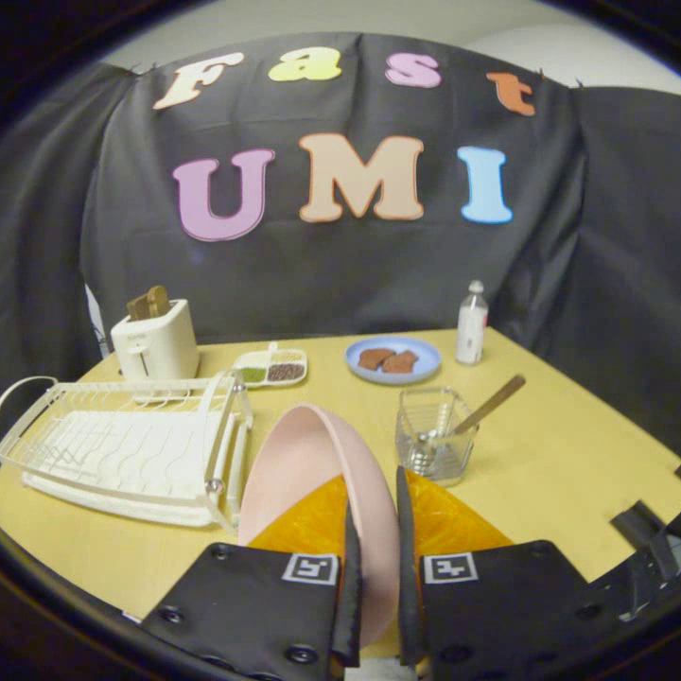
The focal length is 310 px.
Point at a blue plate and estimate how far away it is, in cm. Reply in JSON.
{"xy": [396, 343], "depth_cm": 71.5}
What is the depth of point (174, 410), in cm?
44.8
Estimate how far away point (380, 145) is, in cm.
70.0
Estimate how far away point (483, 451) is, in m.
0.394
